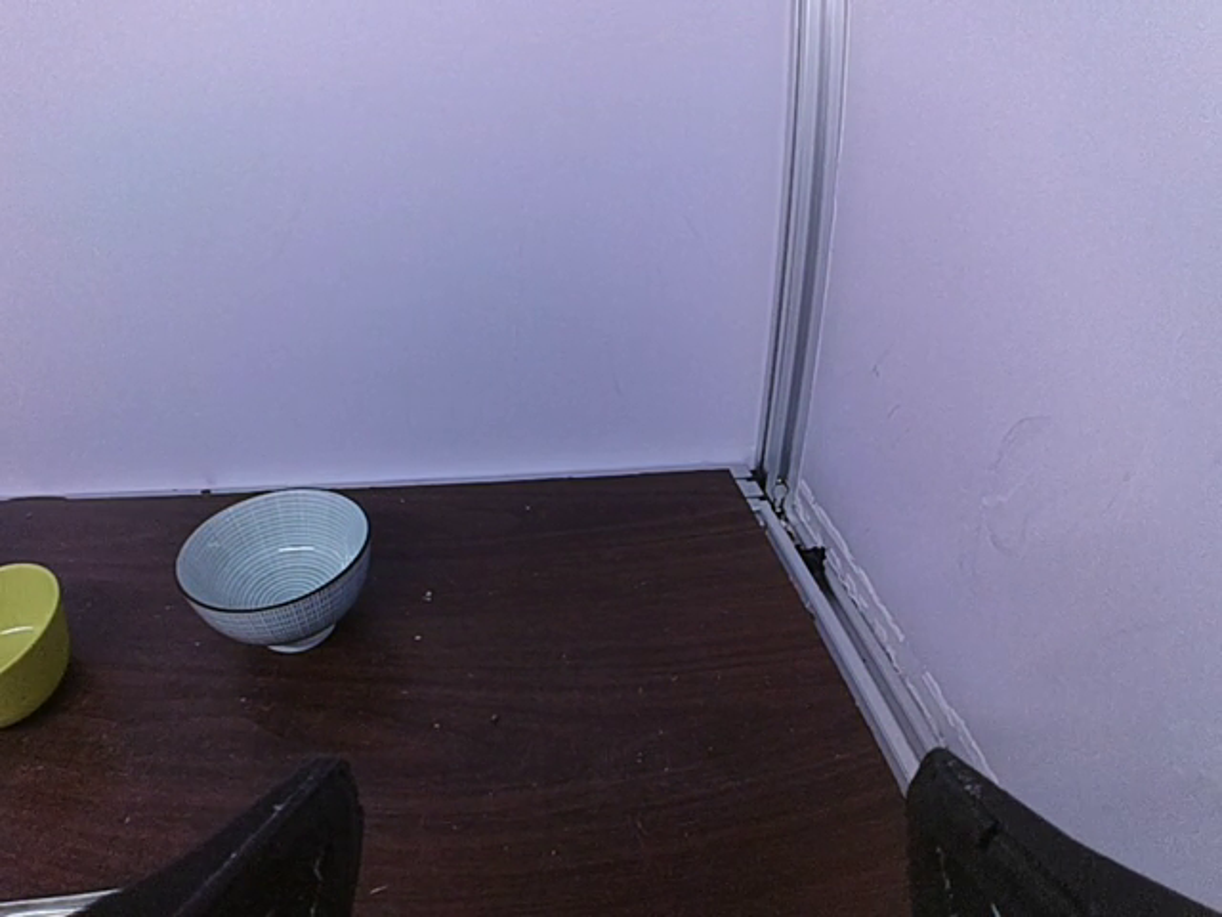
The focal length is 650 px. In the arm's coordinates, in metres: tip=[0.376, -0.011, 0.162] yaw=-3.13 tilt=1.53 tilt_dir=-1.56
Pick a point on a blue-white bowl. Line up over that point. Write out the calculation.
Blue-white bowl: at (273, 568)
Where the gripper would land: below the picture
Offset right in the picture ≈ -0.203 m
Offset up in the picture ≈ 0.213 m
Picture right, in the arm's axes = (cos(yaw), sin(yaw)) = (cos(-3.13), sin(-3.13)) = (-1.000, -0.012)
Picture up, in the arm's axes = (-sin(yaw), cos(yaw)) = (0.012, -1.000)
Move = offset right × picture right + offset up × picture up = -0.203 × (-1.000, -0.012) + 0.213 × (0.012, -1.000) = (0.206, -0.211) m
Goal = tip + move = (0.376, -0.011) + (0.206, -0.211) = (0.582, -0.222) m
Length of the move = √(0.206² + (-0.211)²) = 0.295 m
Lined up to begin with (within 0.02 m)? 0.295 ≥ 0.02, so no
